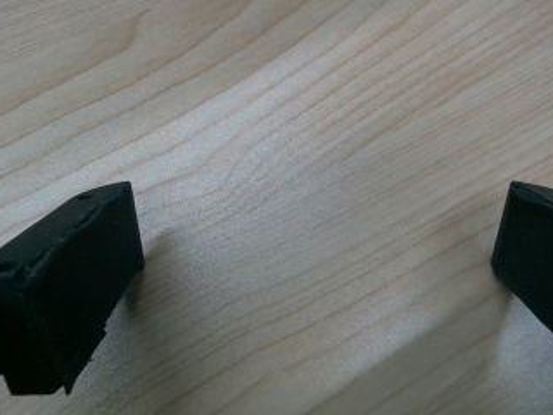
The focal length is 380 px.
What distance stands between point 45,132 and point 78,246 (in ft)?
0.216

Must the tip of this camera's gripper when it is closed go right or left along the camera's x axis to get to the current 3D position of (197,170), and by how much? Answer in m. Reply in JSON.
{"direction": "left", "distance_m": 0.037}

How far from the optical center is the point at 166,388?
8.8 cm

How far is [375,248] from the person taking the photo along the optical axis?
9.9 centimetres

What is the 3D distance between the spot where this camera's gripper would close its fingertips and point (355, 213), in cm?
1.1

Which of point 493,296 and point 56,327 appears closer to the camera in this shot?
point 56,327

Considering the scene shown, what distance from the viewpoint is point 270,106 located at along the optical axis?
0.385 ft

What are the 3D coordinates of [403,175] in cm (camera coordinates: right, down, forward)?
(3.7, -0.9, 10.7)

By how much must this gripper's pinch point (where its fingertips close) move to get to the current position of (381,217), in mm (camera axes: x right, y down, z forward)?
(14, 1, -9)

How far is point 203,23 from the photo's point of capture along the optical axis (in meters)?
0.131

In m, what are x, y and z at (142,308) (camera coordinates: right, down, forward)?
(-0.033, 0.025, 0.095)

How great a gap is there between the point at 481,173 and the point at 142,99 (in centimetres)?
10.5

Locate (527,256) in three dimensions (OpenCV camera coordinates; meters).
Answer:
(0.052, 0.010, 0.075)

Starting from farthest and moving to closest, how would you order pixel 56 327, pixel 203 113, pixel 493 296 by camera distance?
pixel 203 113, pixel 493 296, pixel 56 327

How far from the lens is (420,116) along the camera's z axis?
11.5 cm

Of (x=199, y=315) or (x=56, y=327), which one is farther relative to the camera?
(x=199, y=315)

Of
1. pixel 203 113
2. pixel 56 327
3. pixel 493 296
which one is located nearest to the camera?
pixel 56 327

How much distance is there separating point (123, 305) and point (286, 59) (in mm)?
89

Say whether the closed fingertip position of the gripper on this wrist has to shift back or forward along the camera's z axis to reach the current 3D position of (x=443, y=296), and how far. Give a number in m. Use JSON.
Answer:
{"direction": "back", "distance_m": 0.017}

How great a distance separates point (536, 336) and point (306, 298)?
0.188 ft

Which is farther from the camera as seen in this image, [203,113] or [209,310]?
[203,113]

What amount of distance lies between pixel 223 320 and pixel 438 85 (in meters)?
0.098

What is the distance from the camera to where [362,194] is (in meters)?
0.105

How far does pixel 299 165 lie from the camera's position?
4.30 inches

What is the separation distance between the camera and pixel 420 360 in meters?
0.088

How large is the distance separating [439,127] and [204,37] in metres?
0.083

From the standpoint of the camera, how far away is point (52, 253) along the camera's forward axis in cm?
6.2
